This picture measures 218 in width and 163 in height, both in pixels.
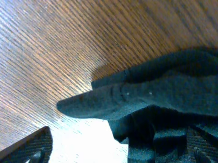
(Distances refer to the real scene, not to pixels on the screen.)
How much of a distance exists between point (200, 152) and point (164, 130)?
23 mm

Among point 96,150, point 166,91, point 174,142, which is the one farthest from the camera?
point 96,150

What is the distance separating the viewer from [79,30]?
0.259ft

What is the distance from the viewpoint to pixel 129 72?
0.291ft

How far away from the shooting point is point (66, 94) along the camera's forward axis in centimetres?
9.7

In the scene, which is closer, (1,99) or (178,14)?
(178,14)

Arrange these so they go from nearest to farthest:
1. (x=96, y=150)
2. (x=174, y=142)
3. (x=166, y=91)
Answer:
(x=166, y=91) → (x=174, y=142) → (x=96, y=150)

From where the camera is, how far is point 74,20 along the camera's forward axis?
3.03 inches

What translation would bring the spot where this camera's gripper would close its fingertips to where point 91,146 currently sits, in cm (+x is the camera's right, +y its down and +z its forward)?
(-2.0, 1.8, 2.4)

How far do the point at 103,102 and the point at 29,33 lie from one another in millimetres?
53

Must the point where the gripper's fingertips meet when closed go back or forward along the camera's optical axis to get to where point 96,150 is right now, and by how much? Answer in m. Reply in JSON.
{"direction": "forward", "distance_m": 0.026}

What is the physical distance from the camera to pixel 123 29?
0.257 ft

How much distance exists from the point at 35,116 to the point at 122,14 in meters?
0.09

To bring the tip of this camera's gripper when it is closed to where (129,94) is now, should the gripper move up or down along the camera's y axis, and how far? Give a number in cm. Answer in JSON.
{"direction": "up", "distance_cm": 2.7}

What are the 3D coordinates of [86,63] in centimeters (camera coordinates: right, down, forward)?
(-1.3, -1.0, 8.7)

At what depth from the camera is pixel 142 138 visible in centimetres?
10.0

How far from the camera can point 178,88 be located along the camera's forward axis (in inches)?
2.91

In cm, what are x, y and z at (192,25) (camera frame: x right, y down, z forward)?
(4.6, -3.1, 7.7)

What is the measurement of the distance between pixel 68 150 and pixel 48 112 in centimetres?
4.0

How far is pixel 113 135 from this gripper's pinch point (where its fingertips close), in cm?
1.1

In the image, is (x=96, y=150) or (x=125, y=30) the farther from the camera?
(x=96, y=150)

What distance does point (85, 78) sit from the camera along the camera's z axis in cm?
9.2

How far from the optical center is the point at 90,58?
86 millimetres

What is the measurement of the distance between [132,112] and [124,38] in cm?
4.6

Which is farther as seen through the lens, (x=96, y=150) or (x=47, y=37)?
(x=96, y=150)

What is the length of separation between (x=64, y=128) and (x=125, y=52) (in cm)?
7.1

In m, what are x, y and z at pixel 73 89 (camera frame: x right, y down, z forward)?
(-0.022, 0.005, 0.096)
